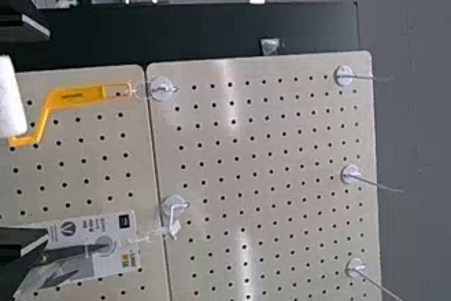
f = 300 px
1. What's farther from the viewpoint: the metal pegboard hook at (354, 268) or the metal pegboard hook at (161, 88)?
The metal pegboard hook at (354, 268).
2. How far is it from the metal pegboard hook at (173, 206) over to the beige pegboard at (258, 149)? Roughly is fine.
162 millimeters.
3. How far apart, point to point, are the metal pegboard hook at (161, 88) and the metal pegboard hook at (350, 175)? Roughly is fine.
360 millimeters.
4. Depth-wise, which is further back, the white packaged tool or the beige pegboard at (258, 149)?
The beige pegboard.
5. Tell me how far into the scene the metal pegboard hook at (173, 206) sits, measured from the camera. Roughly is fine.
439 millimeters.
